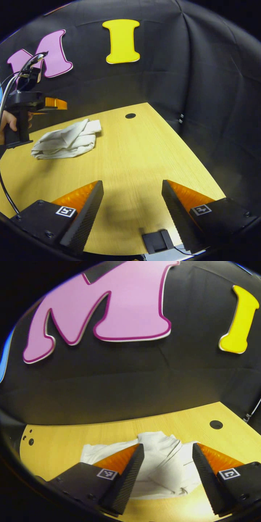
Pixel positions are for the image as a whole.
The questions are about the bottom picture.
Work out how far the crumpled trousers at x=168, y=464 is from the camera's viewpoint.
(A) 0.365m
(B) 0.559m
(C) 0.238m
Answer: C
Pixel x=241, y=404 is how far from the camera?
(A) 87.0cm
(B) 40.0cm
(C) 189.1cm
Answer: B
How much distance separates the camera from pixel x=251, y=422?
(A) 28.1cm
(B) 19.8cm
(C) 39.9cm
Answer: C
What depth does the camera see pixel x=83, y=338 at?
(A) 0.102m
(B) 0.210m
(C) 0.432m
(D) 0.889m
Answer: B
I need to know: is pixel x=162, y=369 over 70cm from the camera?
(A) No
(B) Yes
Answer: A
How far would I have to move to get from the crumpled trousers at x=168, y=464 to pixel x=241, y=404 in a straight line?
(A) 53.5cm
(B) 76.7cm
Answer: A
